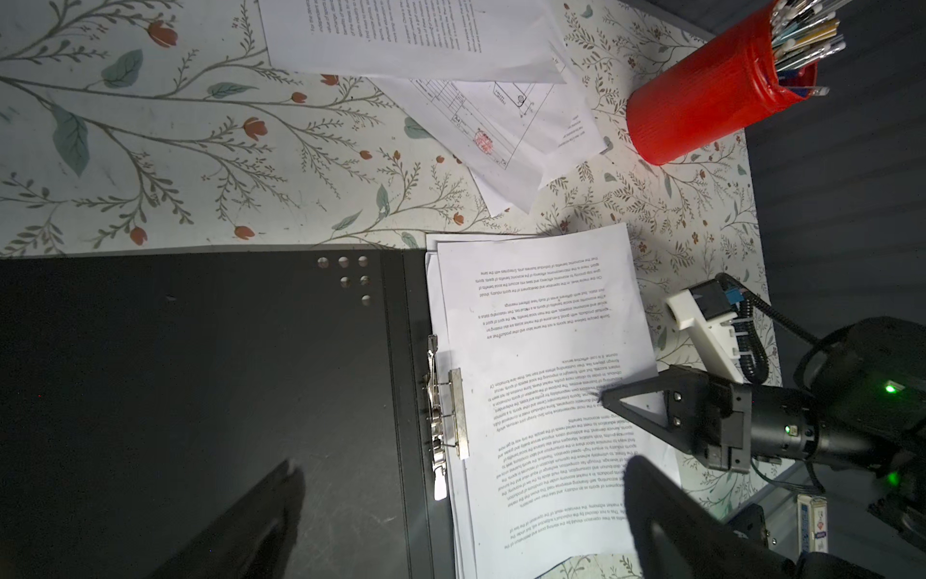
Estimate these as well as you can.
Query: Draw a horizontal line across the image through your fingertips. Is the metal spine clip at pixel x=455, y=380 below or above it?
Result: Above.
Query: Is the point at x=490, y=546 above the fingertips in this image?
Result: No.
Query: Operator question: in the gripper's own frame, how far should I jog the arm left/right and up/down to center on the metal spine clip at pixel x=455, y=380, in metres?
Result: Left by 0.005 m and down by 0.097 m.
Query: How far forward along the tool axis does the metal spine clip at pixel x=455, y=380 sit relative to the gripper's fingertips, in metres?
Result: 0.149 m.
